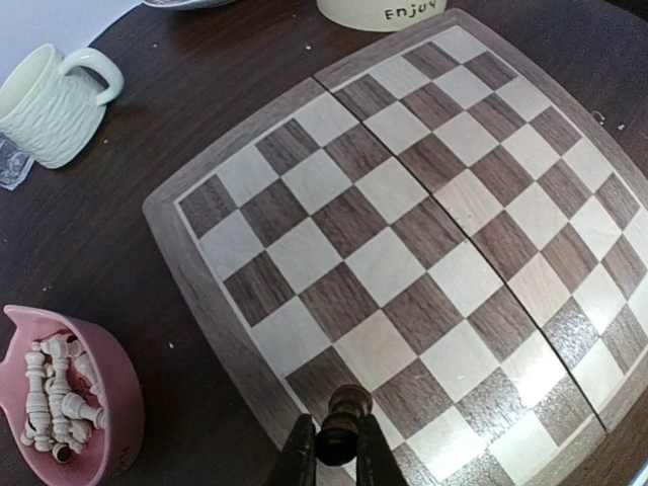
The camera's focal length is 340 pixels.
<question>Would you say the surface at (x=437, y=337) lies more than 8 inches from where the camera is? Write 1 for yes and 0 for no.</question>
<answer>0</answer>
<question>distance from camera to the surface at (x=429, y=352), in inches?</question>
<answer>The surface at (x=429, y=352) sits about 6.2 inches away.</answer>
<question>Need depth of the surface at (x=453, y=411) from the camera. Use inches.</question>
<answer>It's roughly 5.8 inches from the lens.</answer>
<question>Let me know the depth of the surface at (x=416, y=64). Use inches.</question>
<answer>I'd say 7.9 inches.</answer>
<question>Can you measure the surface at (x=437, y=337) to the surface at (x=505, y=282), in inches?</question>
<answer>About 1.8 inches, straight-line.</answer>
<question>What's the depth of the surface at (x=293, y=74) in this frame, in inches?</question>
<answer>It's roughly 9.6 inches from the lens.</answer>
